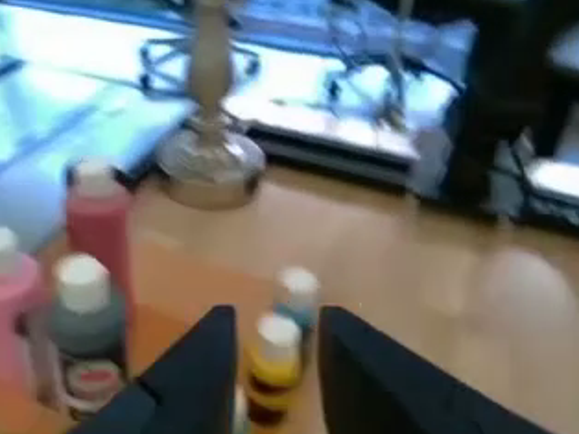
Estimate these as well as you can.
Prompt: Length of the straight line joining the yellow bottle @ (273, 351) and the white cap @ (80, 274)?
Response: 0.140 meters

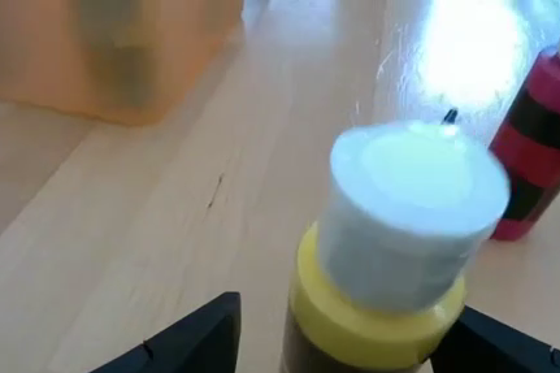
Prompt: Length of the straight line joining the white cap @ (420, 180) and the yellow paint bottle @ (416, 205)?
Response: 0.005 meters

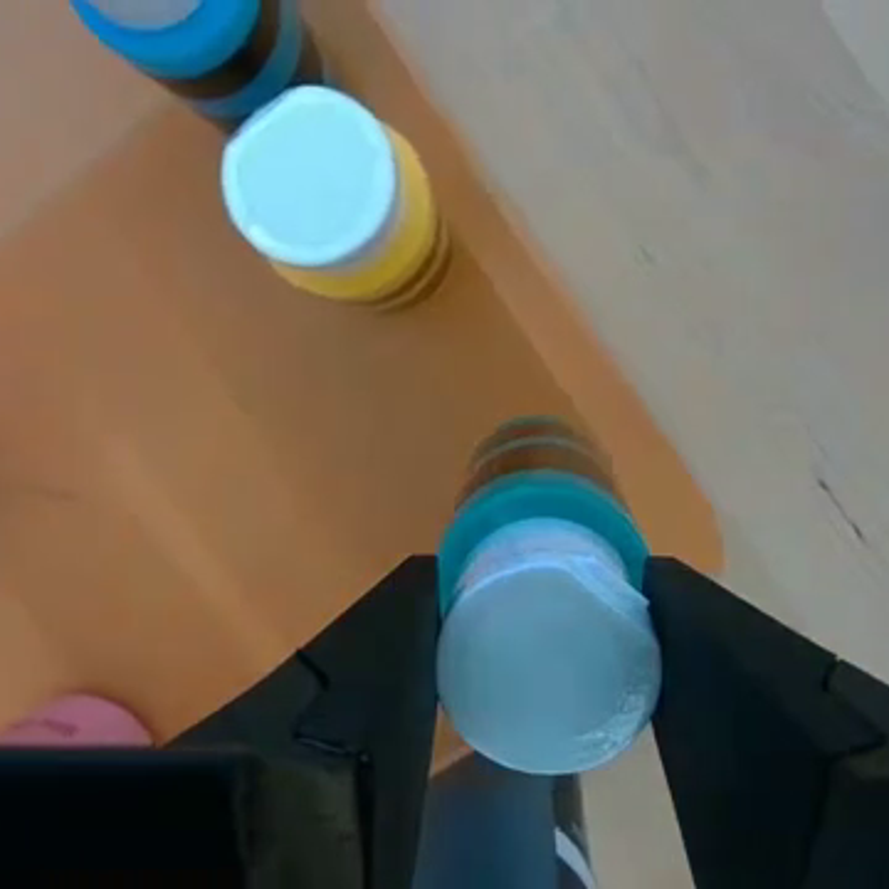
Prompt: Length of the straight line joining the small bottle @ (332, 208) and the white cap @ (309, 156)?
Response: 0.008 meters

